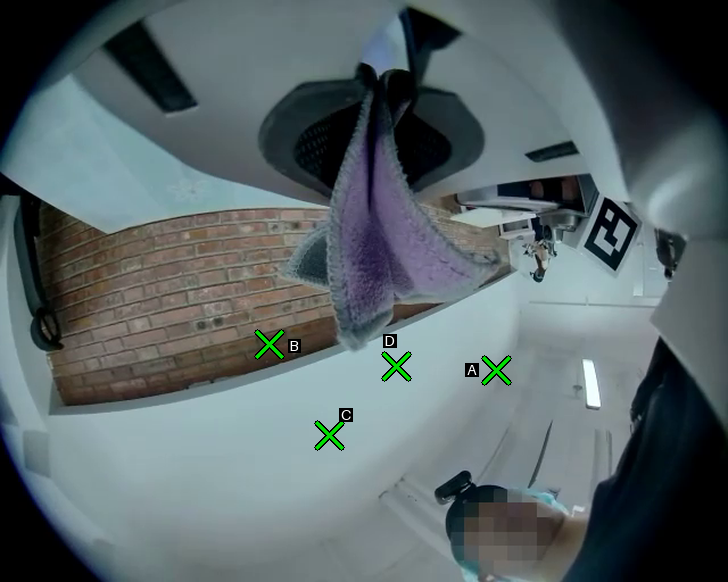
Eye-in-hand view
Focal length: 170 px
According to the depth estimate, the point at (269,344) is 66.5 centimeters from the camera.
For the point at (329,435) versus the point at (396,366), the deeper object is the point at (396,366).
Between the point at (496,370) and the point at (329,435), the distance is 258.2 centimeters.
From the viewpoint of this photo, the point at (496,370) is 206.6 centimeters away.
